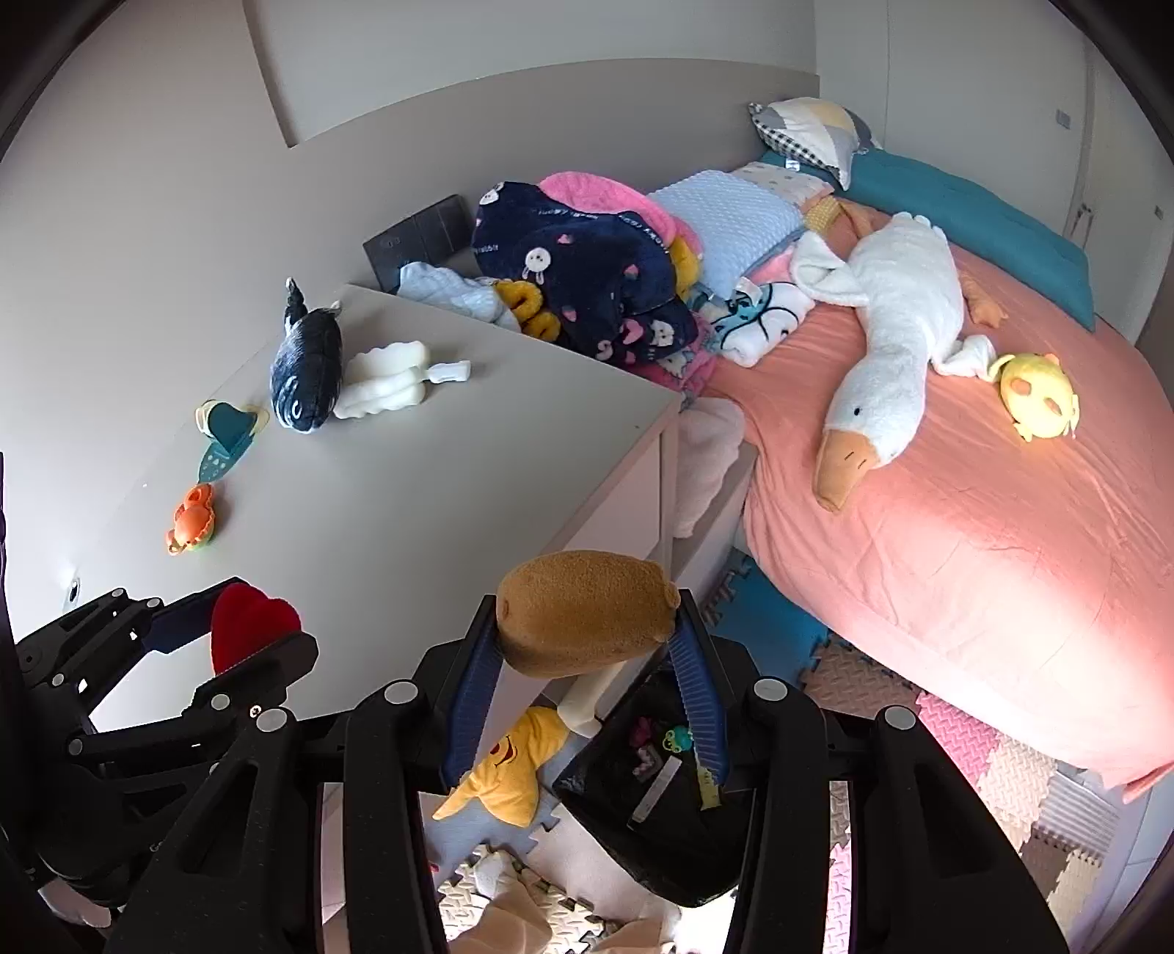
Picture this frame reflected across its horizontal center line. On which side of the goose plush at <902, 282>, right or left, does the brown potato-shaped toy land?
left
Does a leftward nudge carry the goose plush at <902, 282> away from the centre or toward the centre of the image?
toward the centre
If the picture were mirrored top-to-bottom, would the yellow plush at <503, 780> then sit nearer the bottom edge than the goose plush at <902, 282>?
no
Would the goose plush at <902, 282> need a longer hook than the brown potato-shaped toy to pull it in to the camera?
yes
If the photo is trimmed a little at a time from the bottom, which of the yellow plush at <503, 780> or the brown potato-shaped toy gets cut off first?
the yellow plush
